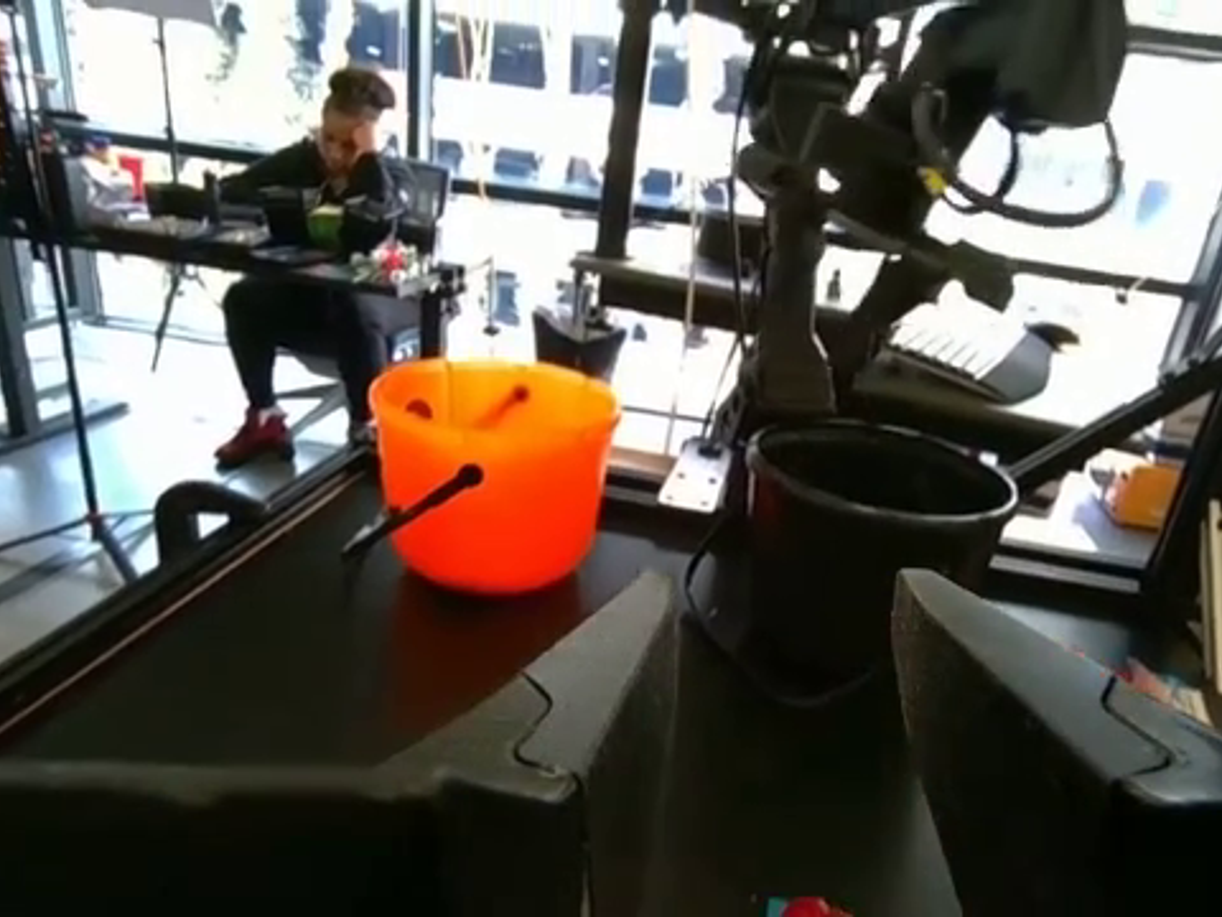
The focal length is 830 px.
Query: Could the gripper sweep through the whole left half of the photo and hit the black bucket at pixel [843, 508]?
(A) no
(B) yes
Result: A
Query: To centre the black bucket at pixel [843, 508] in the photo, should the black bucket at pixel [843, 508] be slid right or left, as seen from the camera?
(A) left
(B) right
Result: A
